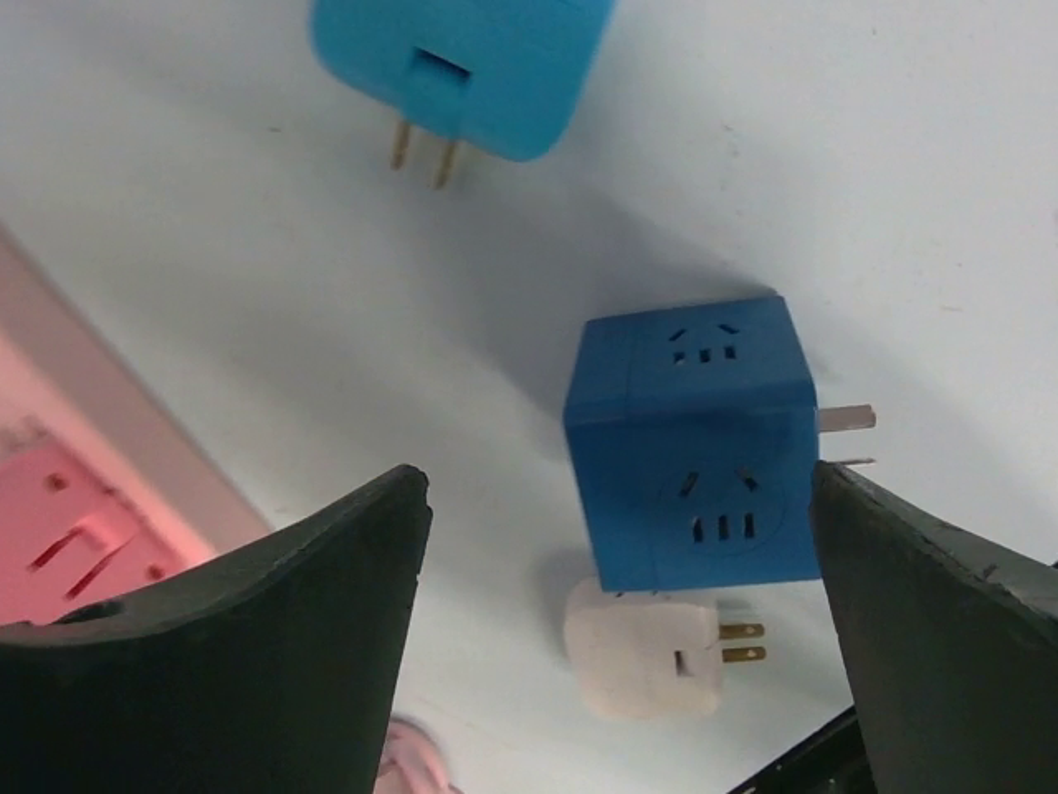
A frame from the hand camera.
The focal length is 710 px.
**Would cropping away the right half of this picture keep the blue plastic cube socket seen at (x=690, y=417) in view?**
no

**Suppose the image were accidentally flipped left-to-right. On which side of centre would the blue plastic cube socket then be, left or right?**
left

**Towing the white plug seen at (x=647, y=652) and the blue plastic cube socket away from the lens together, is the white plug the trailing one?**
no

**Bucketing x into two bins where bin 0 is the right half, which does the white plastic power strip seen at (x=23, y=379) fall in, column 1 or column 0?**
column 1

**Suppose the camera were aimed squarely at the white plug. Which way, left or right, should it pan to center the white plastic power strip?**
left

